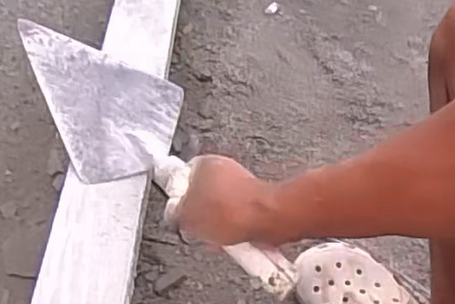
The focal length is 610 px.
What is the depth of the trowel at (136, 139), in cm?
59.2
